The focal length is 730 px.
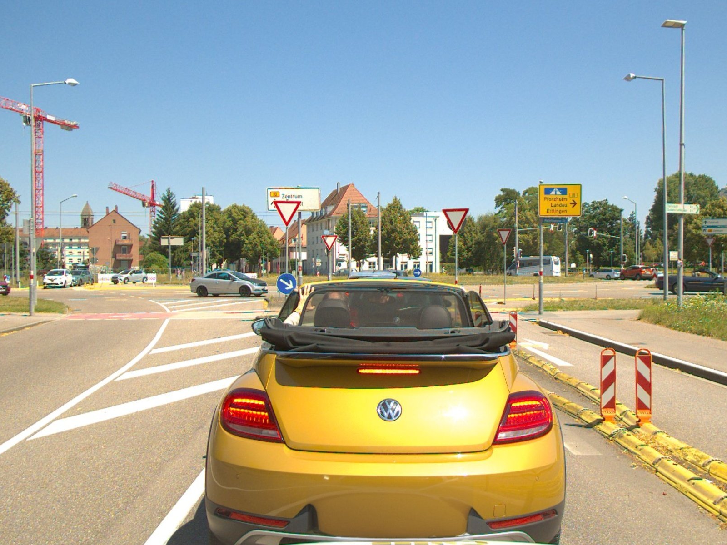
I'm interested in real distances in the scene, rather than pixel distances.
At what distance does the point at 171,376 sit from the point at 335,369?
7837 mm

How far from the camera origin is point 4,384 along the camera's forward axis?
1066 cm

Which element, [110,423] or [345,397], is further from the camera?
[110,423]

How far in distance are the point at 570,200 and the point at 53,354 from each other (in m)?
17.6

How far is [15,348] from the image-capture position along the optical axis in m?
16.4

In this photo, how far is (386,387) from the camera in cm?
339

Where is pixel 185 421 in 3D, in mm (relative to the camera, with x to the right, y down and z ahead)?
(-1807, 1443, 7527)

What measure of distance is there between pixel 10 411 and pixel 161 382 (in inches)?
85.5

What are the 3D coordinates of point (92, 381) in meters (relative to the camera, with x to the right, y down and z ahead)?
(-3.92, 1.50, 10.80)

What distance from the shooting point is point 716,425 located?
24.0 ft

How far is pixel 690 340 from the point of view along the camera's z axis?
14627 mm

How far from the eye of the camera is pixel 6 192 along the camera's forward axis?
1404 inches

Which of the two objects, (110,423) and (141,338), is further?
(141,338)

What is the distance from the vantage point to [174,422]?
7422mm

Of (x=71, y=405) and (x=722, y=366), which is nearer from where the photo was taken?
(x=71, y=405)

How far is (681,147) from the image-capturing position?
67.6 feet

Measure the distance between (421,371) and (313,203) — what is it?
22418 mm

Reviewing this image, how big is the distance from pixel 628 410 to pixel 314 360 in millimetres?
5480

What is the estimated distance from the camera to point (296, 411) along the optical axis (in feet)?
10.9

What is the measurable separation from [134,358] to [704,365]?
9.74 m

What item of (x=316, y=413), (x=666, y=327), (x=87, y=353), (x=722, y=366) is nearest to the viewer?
(x=316, y=413)

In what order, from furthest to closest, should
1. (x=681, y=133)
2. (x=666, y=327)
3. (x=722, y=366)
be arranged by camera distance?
1. (x=681, y=133)
2. (x=666, y=327)
3. (x=722, y=366)

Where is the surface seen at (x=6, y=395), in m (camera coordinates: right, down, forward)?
(-4.61, 1.51, 9.66)
